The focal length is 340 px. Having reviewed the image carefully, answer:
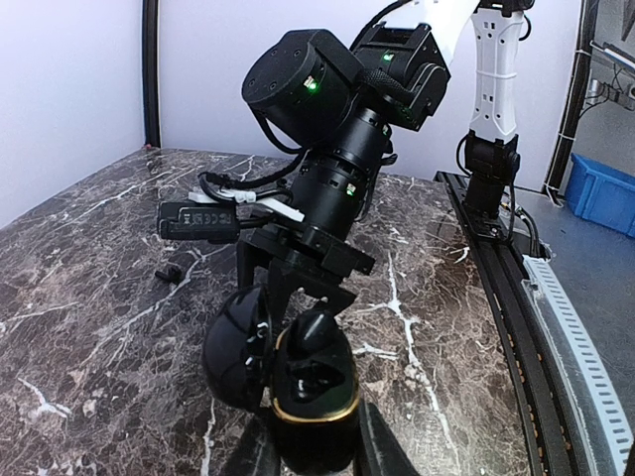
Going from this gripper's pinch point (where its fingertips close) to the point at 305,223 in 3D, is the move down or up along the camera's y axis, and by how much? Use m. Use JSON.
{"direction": "up", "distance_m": 0.064}

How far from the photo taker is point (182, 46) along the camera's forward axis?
0.701 m

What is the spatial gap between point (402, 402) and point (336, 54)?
0.835 feet

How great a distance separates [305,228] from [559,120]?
2.429 feet

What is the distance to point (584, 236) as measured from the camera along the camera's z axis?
0.506 meters

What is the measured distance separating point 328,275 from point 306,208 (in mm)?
48

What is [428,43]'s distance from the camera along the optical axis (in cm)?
22.6

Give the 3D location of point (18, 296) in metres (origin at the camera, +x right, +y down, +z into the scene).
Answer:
(-0.325, 0.063, 0.279)

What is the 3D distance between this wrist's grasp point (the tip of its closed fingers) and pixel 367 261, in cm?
15.5

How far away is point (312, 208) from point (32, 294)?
0.324m

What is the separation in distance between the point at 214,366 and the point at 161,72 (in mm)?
892

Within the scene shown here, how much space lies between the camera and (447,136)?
2.293ft

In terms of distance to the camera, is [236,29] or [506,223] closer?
[506,223]

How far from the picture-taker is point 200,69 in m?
0.726

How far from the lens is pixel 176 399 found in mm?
220

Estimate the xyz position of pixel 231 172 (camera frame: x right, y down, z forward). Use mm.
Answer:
(-147, -127, 623)

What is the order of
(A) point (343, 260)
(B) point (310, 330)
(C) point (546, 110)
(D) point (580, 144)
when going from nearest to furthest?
(B) point (310, 330) < (A) point (343, 260) < (C) point (546, 110) < (D) point (580, 144)

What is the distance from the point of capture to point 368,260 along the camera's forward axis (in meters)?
0.237

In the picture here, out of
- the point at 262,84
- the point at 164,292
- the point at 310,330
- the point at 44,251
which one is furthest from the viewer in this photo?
the point at 44,251

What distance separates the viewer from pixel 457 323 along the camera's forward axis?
12.25 inches

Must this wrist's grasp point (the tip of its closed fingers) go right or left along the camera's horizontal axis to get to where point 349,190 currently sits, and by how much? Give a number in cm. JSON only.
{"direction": "right", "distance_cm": 2.6}

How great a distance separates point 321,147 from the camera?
235 millimetres

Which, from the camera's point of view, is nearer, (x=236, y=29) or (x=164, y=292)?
(x=164, y=292)

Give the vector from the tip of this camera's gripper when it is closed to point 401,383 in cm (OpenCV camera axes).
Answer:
(7.1, 6.1, 15.7)

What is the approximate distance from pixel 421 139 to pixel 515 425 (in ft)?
2.089

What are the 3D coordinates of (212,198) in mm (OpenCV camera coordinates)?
(-61, -26, 208)

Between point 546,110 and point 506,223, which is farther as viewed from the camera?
point 546,110
